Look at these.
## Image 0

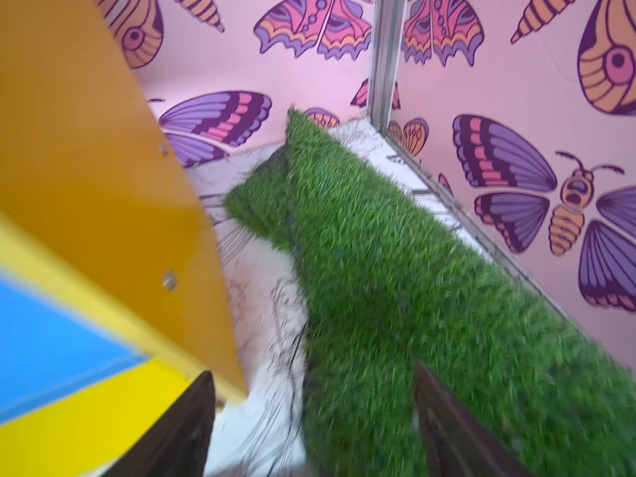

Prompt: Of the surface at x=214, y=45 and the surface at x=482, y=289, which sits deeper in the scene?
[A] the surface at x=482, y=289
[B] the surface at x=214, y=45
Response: [B] the surface at x=214, y=45

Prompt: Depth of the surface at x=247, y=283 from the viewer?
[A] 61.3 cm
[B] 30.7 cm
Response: [B] 30.7 cm

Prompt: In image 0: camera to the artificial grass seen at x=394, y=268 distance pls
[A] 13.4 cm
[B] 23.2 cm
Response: [B] 23.2 cm

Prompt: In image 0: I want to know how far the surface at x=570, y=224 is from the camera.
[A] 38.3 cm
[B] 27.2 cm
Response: [B] 27.2 cm

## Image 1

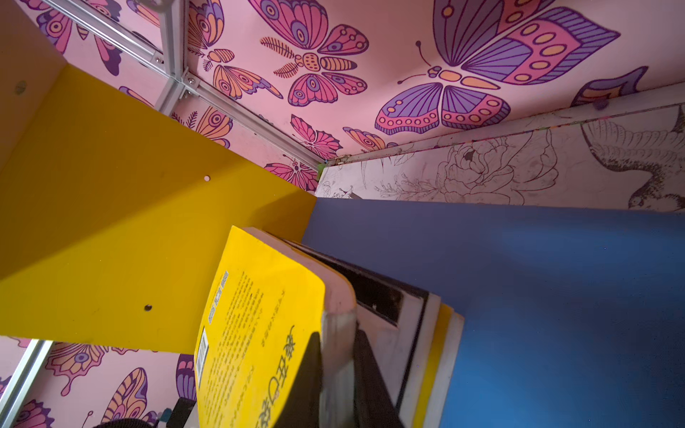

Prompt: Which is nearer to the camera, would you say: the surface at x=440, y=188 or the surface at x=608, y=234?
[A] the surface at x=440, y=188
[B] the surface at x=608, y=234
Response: [B] the surface at x=608, y=234

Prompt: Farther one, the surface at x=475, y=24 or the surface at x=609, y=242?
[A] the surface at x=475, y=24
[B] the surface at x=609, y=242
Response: [A] the surface at x=475, y=24

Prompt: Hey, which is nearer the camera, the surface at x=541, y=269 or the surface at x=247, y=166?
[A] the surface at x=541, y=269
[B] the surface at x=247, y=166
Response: [A] the surface at x=541, y=269

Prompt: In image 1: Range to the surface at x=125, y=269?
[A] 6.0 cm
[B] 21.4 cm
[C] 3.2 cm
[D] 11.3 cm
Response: [B] 21.4 cm

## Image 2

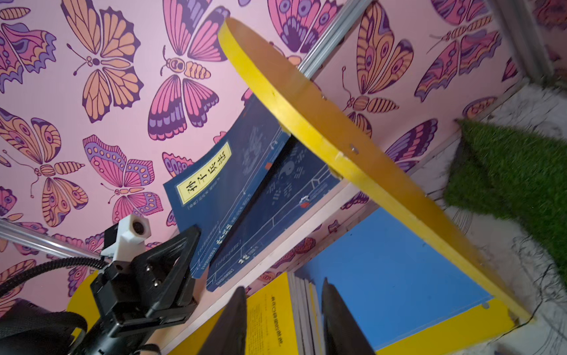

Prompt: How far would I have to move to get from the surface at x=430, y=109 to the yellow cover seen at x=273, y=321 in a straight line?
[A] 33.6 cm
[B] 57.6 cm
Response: [B] 57.6 cm

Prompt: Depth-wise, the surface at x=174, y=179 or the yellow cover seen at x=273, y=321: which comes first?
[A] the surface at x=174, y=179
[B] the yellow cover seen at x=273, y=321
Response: [A] the surface at x=174, y=179

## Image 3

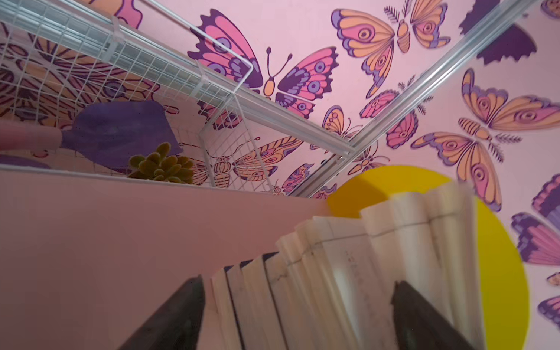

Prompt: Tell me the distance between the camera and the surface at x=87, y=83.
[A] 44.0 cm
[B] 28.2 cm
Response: [B] 28.2 cm

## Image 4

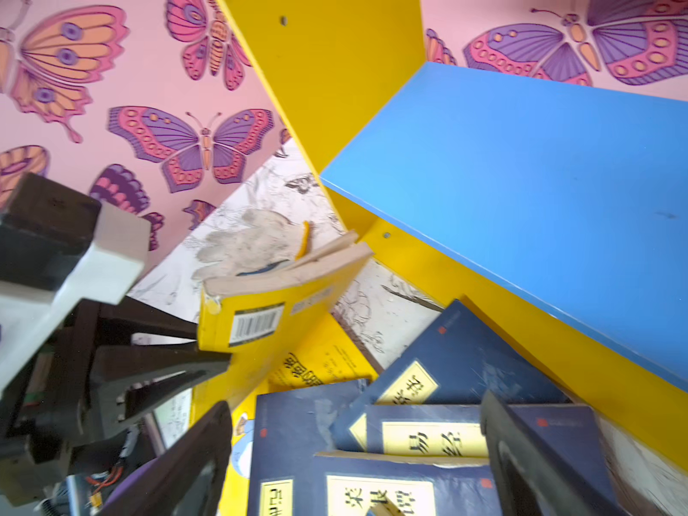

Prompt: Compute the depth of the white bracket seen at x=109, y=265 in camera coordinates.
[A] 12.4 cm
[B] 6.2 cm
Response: [A] 12.4 cm

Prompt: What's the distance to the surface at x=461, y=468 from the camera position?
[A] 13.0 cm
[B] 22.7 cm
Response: [B] 22.7 cm

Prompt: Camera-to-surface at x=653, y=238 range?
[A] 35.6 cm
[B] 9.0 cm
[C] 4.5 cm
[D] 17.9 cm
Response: [D] 17.9 cm

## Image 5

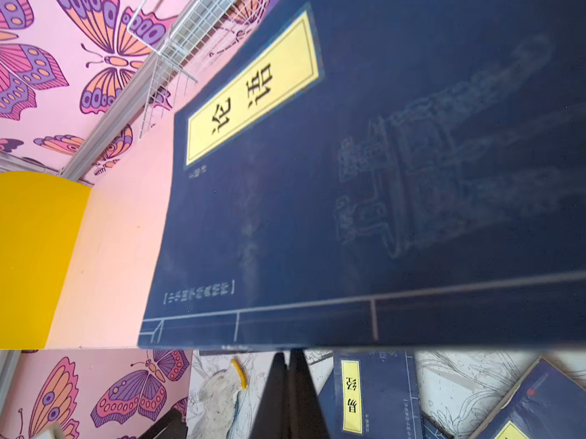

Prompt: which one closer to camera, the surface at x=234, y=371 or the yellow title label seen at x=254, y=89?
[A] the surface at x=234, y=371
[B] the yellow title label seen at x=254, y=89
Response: [B] the yellow title label seen at x=254, y=89

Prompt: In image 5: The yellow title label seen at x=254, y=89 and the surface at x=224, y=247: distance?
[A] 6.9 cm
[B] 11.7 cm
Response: [A] 6.9 cm

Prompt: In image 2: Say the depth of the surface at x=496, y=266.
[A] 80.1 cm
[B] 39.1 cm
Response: [B] 39.1 cm

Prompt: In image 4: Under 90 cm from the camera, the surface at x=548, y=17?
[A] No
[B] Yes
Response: [B] Yes

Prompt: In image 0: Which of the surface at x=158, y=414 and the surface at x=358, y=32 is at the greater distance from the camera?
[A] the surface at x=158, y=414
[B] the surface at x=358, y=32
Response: [B] the surface at x=358, y=32

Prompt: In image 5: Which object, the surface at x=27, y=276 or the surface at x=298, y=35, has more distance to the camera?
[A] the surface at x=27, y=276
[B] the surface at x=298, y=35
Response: [A] the surface at x=27, y=276

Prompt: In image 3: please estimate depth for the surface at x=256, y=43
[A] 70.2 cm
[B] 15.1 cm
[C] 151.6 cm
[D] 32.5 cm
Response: [D] 32.5 cm

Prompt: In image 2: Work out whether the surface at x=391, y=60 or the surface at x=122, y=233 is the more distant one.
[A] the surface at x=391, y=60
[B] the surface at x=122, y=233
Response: [A] the surface at x=391, y=60

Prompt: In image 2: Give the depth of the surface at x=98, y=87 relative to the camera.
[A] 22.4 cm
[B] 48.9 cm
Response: [B] 48.9 cm

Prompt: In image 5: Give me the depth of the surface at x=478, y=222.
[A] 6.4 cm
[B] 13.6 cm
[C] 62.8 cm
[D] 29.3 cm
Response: [A] 6.4 cm

